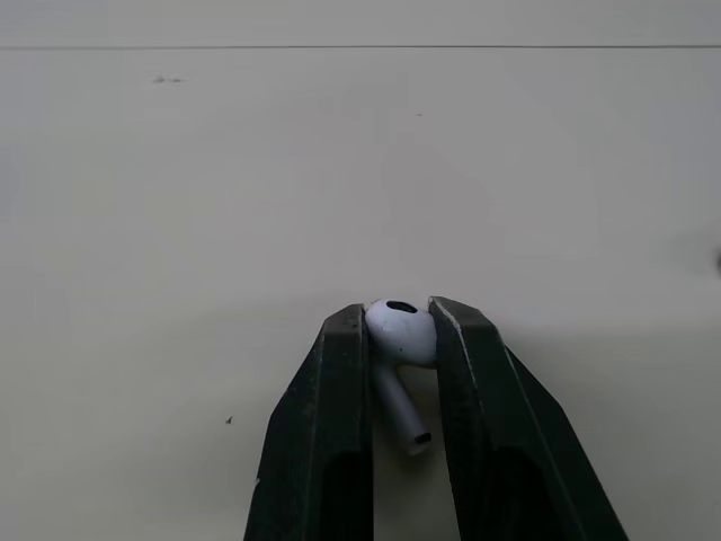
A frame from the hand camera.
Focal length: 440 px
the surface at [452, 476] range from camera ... 74 millimeters
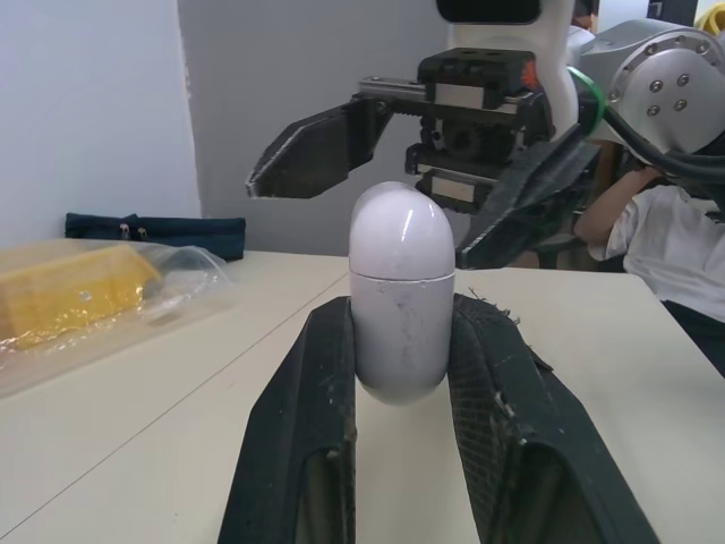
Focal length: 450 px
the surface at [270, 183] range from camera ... 137 millimeters
